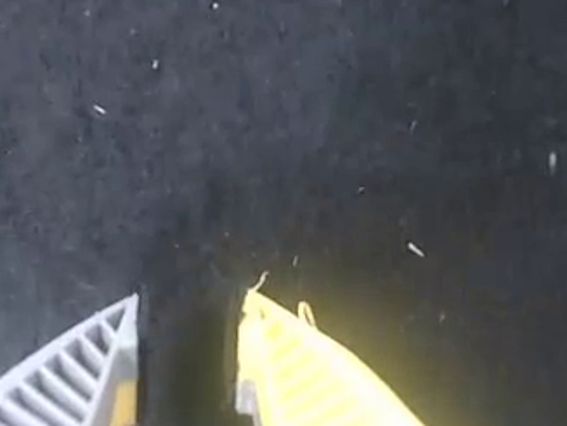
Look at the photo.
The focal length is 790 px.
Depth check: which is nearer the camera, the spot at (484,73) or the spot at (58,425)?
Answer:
the spot at (58,425)
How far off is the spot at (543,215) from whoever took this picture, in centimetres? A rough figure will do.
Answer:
about 13 cm
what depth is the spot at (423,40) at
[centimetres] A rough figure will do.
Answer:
about 13 cm
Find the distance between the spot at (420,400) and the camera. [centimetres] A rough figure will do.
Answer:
about 13 cm
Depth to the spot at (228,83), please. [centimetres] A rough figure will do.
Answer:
about 13 cm
